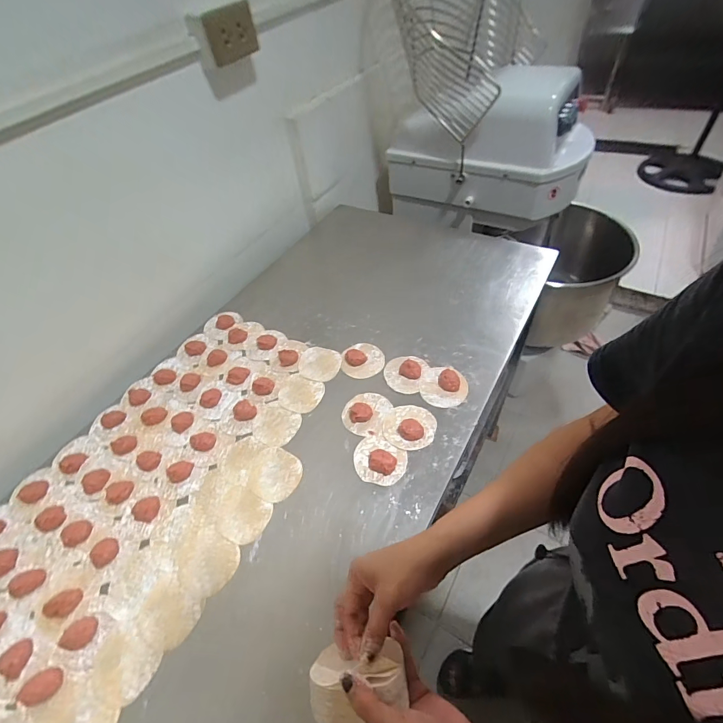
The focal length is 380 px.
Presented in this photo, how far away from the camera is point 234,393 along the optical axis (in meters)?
0.68

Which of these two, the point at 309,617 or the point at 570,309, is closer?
the point at 309,617

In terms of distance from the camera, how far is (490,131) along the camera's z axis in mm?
878

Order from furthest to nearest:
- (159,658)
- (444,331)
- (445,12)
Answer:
(445,12) > (444,331) > (159,658)

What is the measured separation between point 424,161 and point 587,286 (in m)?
0.59

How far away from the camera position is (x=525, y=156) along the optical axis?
3.064ft

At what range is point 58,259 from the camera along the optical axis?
0.82 metres

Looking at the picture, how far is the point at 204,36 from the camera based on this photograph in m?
0.66

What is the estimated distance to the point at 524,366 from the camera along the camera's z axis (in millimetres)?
1324

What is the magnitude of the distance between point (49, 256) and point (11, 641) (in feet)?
2.32

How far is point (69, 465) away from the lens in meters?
0.61

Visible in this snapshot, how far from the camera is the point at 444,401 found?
63.1 cm

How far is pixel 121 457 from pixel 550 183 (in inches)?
43.32

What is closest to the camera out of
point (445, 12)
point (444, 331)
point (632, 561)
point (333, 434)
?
point (632, 561)

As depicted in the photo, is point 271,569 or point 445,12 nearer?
point 271,569

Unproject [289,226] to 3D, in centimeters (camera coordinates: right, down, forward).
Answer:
(-22.4, -41.7, 116.5)

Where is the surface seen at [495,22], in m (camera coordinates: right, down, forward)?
(0.316, -0.799, 0.886)

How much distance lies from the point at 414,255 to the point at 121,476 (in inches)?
29.92

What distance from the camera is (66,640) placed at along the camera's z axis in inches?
17.80

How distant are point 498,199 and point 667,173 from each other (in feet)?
6.12

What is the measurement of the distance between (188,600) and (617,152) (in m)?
2.93

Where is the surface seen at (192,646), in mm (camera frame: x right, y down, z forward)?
(-203, 342, 451)

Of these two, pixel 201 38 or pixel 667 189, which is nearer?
pixel 201 38
